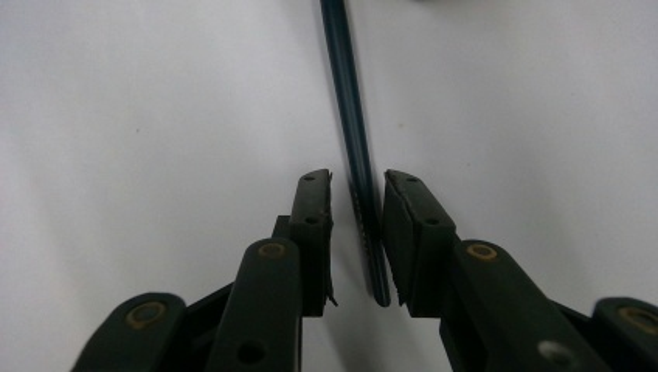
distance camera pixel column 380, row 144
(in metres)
0.113 metres

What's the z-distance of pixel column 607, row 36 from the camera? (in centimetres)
11.0 centimetres

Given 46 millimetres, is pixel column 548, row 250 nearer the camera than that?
No

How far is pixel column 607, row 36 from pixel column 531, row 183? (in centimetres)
5.4 centimetres

